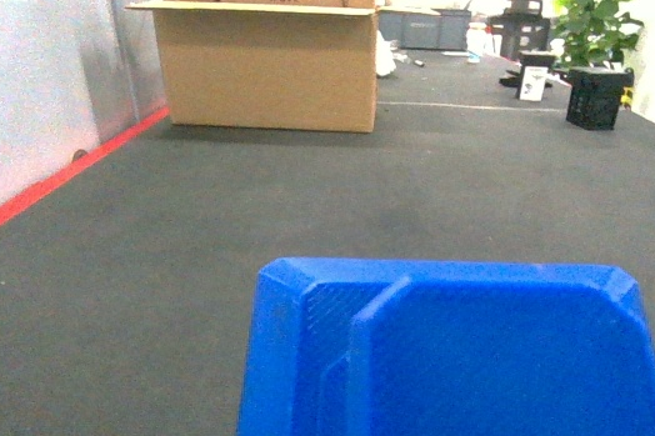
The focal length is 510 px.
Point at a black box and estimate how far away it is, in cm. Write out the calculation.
Location: (598, 90)
Endpoints: (598, 129), (600, 68)
Span in the image = √((600 - 598)² + (129 - 68)²) = 61 px
Physical span ≈ 15.1 cm
Depth = focal length × physical span / span in the image = 510 × 15.1 / 61 = 126.2 cm
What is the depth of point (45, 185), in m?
0.819
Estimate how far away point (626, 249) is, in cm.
67.2
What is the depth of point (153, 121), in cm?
119.2
